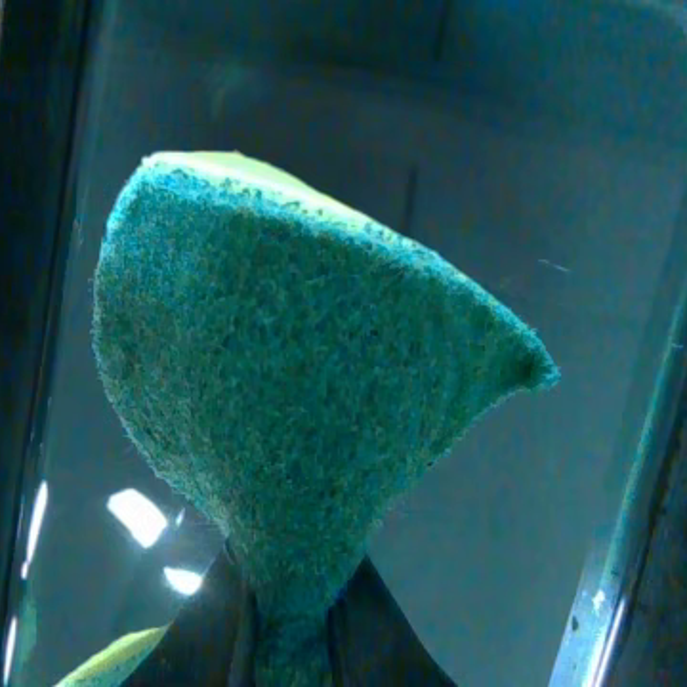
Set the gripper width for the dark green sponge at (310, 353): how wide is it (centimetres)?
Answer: Approximately 5.2 cm.
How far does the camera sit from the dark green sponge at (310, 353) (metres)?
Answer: Approximately 0.075 m.
